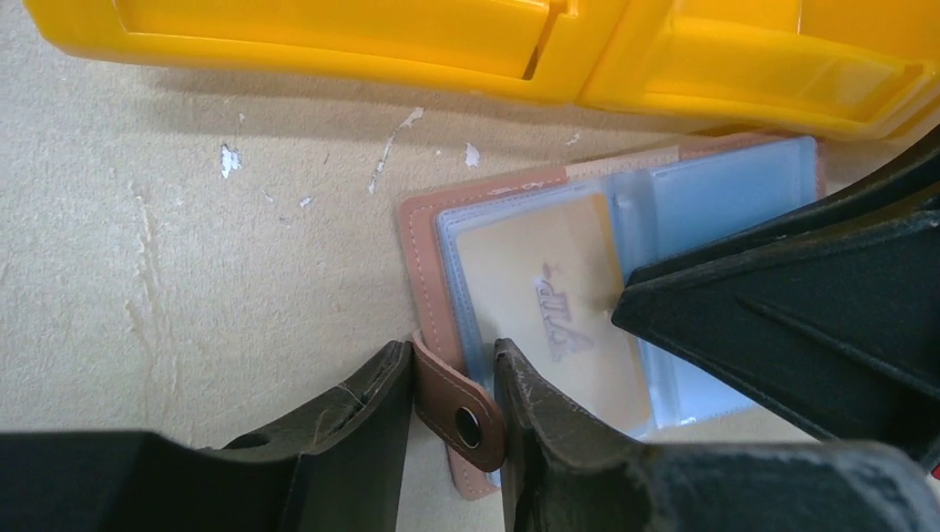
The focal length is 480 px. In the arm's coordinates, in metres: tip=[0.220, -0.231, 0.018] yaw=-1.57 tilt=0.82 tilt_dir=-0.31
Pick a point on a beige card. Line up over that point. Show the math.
Beige card: pixel (540, 263)
Where the gripper would land: (445, 345)
Offset right in the picture ~ 0.033 m
Offset up in the picture ~ 0.027 m
Picture right, in the arm's axes = (cos(yaw), sin(yaw)) = (cos(-1.57), sin(-1.57)) = (0.001, -1.000)
Picture up, in the arm's axes = (-sin(yaw), cos(yaw)) = (1.000, 0.001)
Move = offset right * picture right + offset up * picture up = 0.033 * (0.001, -1.000) + 0.027 * (1.000, 0.001) = (0.027, -0.033) m
Target = tip + move = (0.220, -0.231) + (0.027, -0.033) = (0.247, -0.264) m
Length of the move = sqrt(0.027**2 + (-0.033)**2) = 0.043 m
Lined up to begin with (within 0.02 m)? 0.043 >= 0.02, so no
